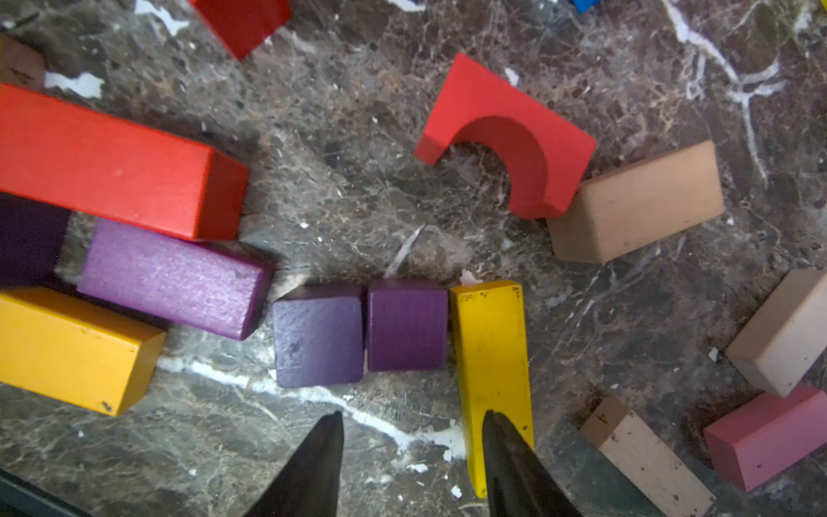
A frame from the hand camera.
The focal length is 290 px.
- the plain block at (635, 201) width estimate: 3 centimeters
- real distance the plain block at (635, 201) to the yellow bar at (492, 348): 8 centimeters
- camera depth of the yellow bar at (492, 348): 13 centimeters
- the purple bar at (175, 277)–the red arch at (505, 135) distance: 14 centimeters
